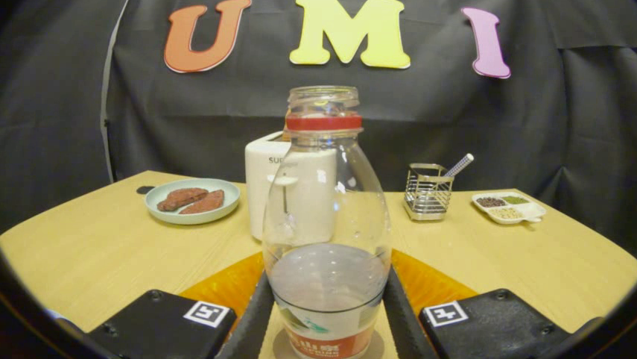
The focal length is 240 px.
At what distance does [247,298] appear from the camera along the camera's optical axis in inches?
3.69

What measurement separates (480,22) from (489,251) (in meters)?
0.809

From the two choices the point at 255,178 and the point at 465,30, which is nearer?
the point at 255,178

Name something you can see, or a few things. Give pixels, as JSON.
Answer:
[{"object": "red neck ring", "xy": [324, 123]}]

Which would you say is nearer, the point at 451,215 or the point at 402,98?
the point at 451,215

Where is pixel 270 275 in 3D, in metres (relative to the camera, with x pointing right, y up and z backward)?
(-0.022, -0.051, -0.104)

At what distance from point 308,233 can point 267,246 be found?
2.4 centimetres

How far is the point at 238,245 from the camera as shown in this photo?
1.141 ft

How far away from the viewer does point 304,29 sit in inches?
23.28

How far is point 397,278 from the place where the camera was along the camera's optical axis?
0.107 m

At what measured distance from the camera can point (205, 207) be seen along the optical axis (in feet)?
1.417

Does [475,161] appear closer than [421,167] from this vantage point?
No

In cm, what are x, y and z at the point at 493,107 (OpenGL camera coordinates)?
(55.1, 24.2, -59.3)

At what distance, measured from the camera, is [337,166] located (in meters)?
0.090

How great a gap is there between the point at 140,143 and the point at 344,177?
950 mm

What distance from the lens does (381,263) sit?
0.099 meters

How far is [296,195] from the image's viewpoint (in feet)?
0.302

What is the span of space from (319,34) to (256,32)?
201 millimetres
